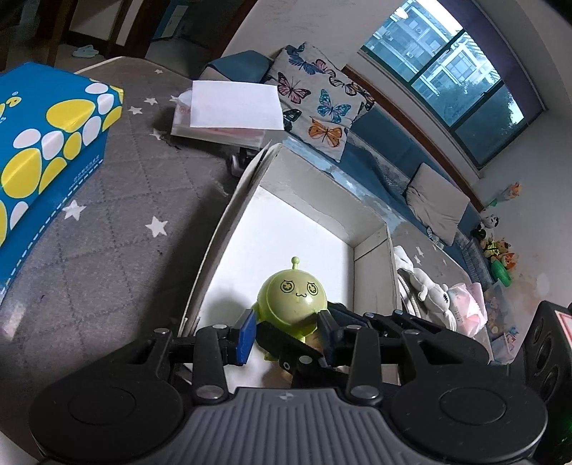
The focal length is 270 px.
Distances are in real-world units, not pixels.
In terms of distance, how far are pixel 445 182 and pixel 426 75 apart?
4.012 ft

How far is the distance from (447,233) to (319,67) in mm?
1578

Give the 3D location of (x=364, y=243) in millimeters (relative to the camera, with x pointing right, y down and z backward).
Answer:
(113, -13, -380)

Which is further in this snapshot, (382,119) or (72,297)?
(382,119)

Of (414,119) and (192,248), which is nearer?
(192,248)

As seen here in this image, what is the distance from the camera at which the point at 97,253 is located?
0.186 m

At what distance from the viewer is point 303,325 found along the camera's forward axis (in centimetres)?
16.4

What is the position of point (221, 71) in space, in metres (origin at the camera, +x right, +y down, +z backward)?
(-0.283, -0.772, -0.923)

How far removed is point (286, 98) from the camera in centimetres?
131.3

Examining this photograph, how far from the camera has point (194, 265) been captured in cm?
24.0

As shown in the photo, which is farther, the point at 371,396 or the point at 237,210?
the point at 237,210

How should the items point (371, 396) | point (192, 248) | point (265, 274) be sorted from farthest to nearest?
point (265, 274) → point (192, 248) → point (371, 396)

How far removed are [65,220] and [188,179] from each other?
155mm

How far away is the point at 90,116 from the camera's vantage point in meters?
0.145

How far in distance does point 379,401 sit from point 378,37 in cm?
278.1

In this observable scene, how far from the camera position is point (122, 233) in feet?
0.691

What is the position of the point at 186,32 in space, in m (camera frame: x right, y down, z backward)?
(-1.253, -2.718, -2.286)

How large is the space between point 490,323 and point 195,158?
2159 millimetres

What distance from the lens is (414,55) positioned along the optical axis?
6.030ft

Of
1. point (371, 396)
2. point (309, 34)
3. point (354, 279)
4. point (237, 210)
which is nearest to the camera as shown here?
point (371, 396)

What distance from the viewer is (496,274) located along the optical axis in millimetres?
1753

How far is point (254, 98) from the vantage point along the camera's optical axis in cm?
31.0

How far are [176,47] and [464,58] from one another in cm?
303.8
